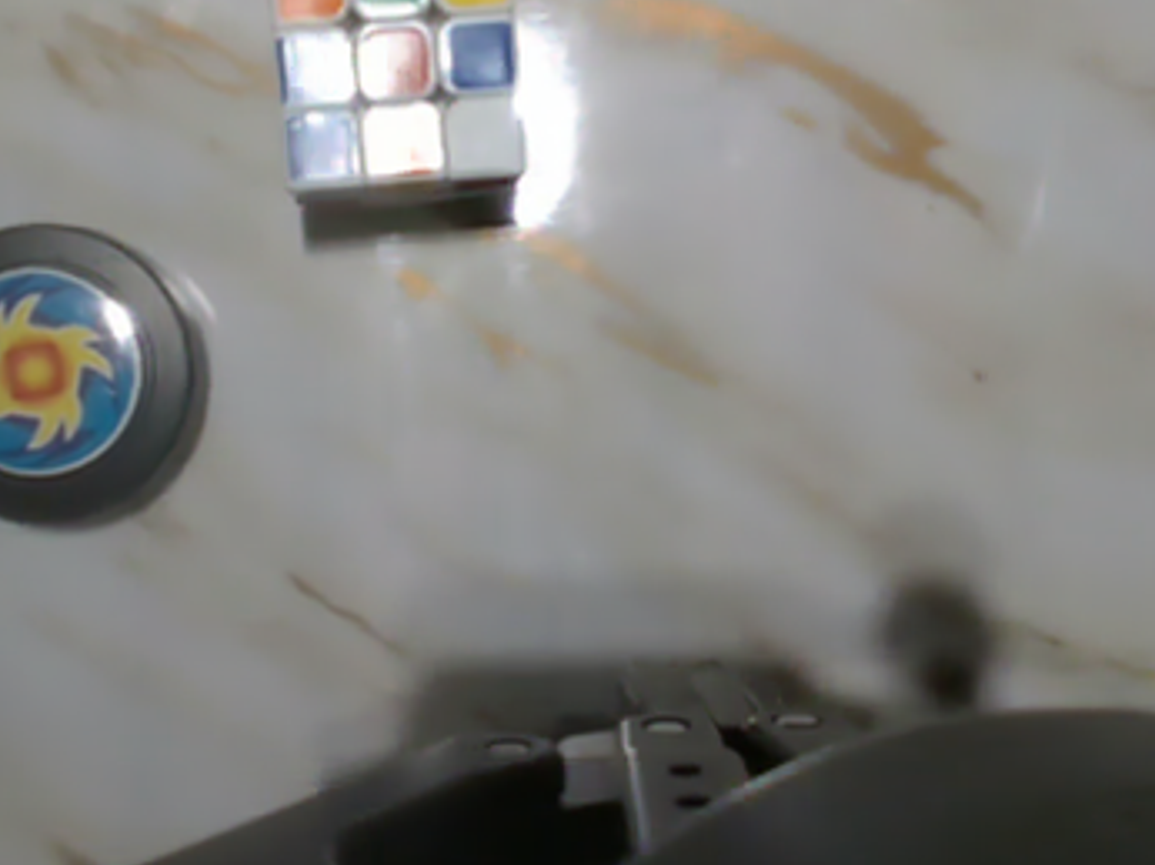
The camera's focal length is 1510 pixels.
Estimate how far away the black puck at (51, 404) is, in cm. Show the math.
Physical size ≈ 7.3 cm
Edges: (51, 228), (51, 526)
Size in the image = 526 − 228 = 298 px
Depth = focal length × physical size ÷ size in the image = 1510 × 7.3 ÷ 298 = 37.0 cm
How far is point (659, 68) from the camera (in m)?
0.391
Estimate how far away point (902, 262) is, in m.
0.389
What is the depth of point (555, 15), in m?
0.392
